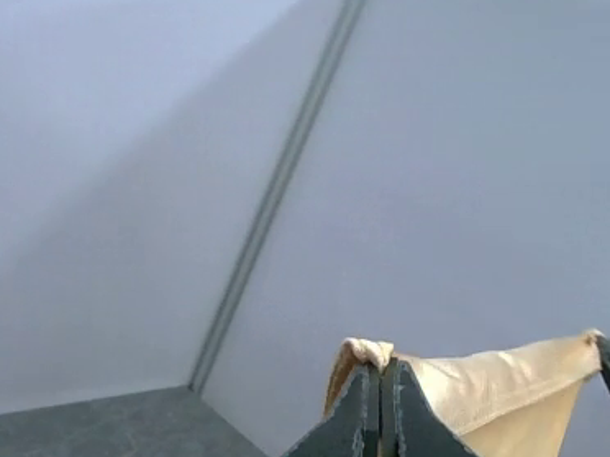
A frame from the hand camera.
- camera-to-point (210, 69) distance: 1.02 m
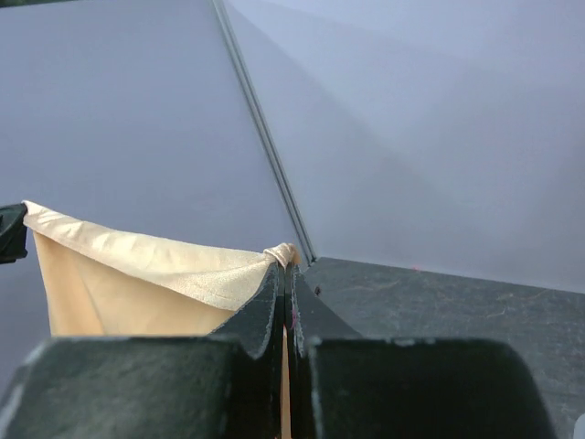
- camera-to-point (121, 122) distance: 0.88 m
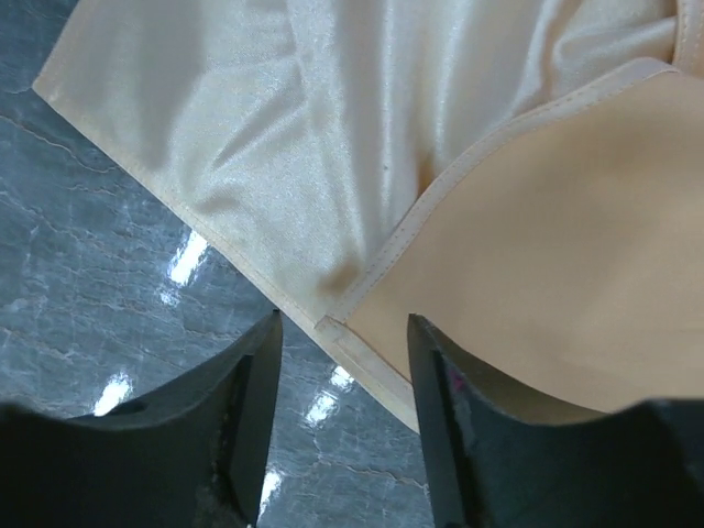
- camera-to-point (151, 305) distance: 0.19 m
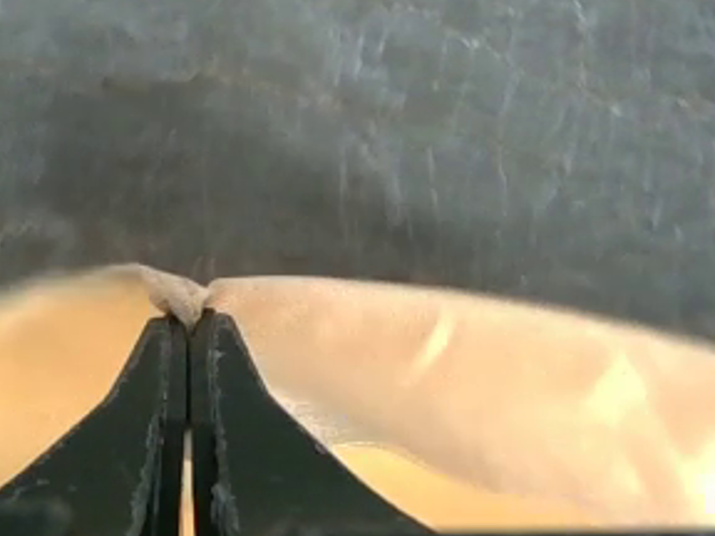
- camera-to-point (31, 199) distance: 0.28 m
